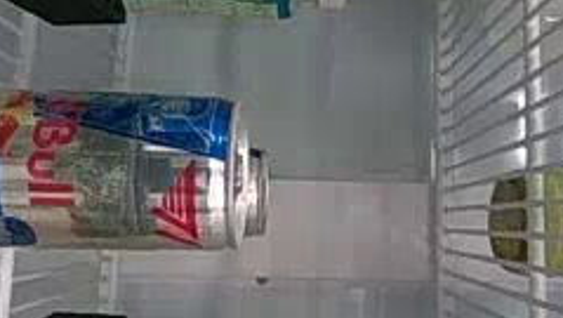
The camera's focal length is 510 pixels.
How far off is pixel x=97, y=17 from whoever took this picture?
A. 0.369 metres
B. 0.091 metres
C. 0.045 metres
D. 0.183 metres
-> D.
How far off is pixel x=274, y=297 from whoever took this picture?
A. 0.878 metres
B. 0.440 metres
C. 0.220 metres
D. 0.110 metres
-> B.
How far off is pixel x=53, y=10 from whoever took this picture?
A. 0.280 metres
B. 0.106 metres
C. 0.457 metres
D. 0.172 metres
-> D.
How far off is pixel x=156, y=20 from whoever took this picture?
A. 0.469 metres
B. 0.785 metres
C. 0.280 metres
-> A.
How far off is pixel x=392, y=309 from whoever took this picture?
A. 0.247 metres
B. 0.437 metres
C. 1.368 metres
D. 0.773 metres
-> B.
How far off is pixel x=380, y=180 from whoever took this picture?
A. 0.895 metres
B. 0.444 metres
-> B.
